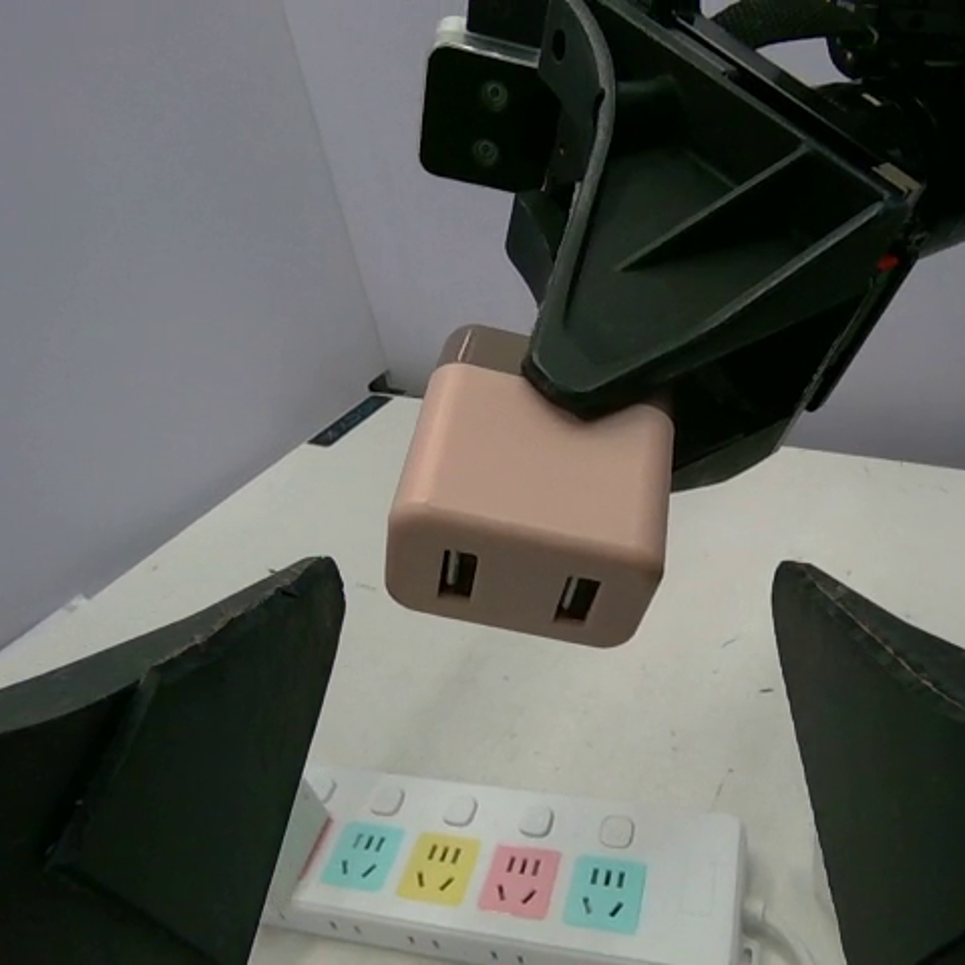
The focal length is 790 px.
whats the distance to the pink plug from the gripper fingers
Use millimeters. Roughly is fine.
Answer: 40
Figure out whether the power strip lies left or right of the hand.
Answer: left
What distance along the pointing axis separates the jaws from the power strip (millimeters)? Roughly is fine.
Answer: 13
